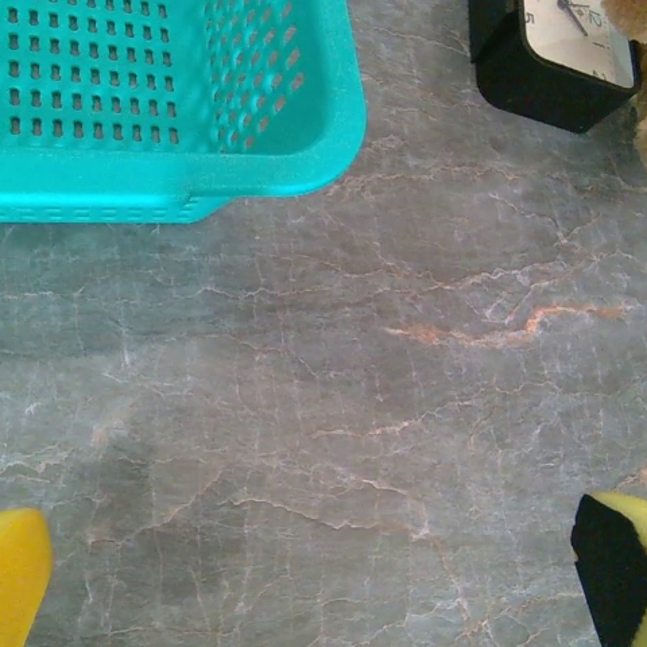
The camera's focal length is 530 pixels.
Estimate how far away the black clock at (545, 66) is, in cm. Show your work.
True span: about 10.5 cm
Edge pixels: (476, 66), (638, 66)
Span in the image = 638 - 476 = 162 px
Distance = focal length * true span / span in the image = 530 * 10.5 / 162 = 34.4 cm
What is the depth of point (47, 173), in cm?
13.9
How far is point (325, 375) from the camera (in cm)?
26.4
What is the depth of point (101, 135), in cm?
25.7
